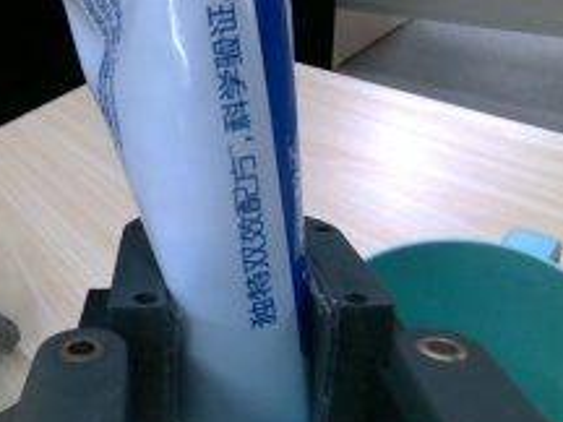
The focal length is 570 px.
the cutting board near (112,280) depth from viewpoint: No cutting board in view.
distance between the teal cup near (522,321) and the surface at (308,194): 8.5 inches.
